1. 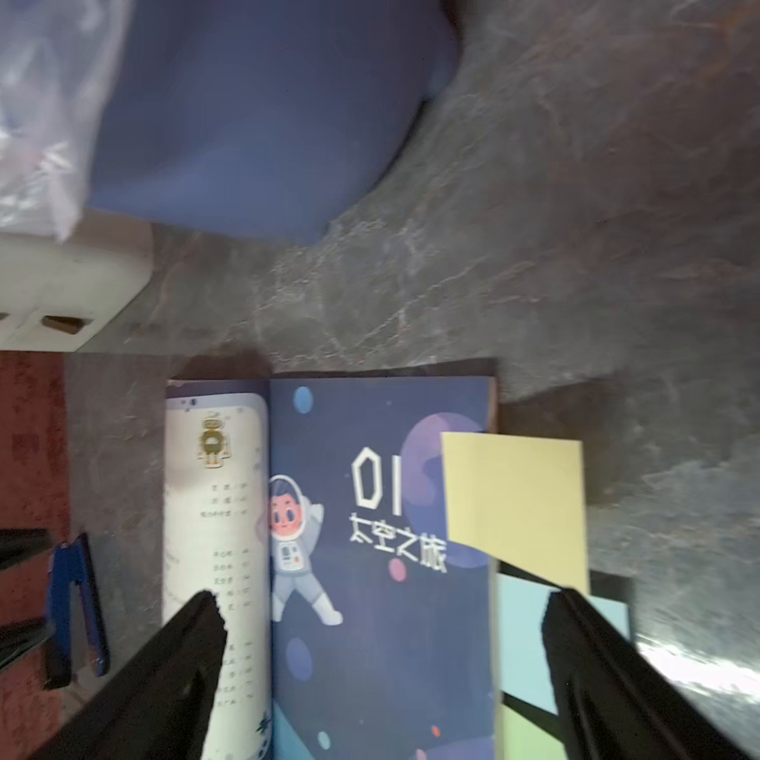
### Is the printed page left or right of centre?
Left

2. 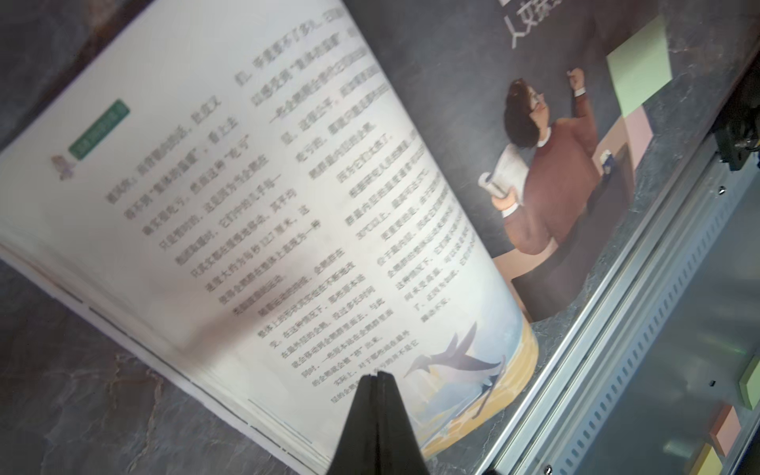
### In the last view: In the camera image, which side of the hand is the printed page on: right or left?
Left

